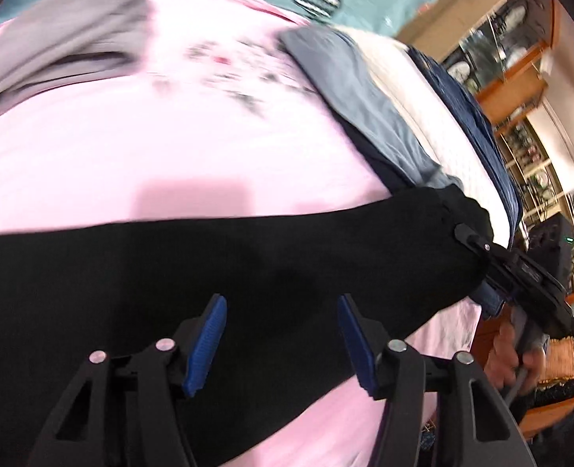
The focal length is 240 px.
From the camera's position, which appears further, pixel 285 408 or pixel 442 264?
pixel 442 264

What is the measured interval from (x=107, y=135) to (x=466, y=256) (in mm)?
373

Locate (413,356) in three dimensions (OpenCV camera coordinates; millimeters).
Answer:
(42, 40, 64)

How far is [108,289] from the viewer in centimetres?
13.1

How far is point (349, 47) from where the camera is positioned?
357 mm

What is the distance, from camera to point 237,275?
0.181 m

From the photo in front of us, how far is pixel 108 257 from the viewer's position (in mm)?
138

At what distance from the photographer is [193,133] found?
21.7cm

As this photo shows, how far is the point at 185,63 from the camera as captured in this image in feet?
0.779

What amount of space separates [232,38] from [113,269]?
38.2 cm

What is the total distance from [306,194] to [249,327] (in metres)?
0.153

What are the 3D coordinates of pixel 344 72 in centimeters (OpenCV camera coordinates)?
(10.4, -28.4, 35.2)

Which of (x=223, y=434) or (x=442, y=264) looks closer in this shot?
(x=223, y=434)

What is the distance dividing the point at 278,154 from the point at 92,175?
0.194 metres

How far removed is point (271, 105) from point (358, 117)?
15.2 cm

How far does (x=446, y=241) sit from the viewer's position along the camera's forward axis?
8.25 inches

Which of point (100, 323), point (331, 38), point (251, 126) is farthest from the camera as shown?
point (331, 38)

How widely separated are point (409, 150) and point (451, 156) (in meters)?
0.132

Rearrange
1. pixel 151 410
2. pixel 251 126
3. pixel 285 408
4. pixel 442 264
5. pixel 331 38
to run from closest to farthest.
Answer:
pixel 151 410, pixel 285 408, pixel 442 264, pixel 251 126, pixel 331 38

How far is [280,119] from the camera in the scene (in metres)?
0.287

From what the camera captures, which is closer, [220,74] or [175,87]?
[175,87]

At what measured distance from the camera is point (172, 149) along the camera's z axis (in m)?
0.200

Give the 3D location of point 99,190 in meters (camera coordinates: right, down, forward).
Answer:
(-0.154, -0.036, 0.154)
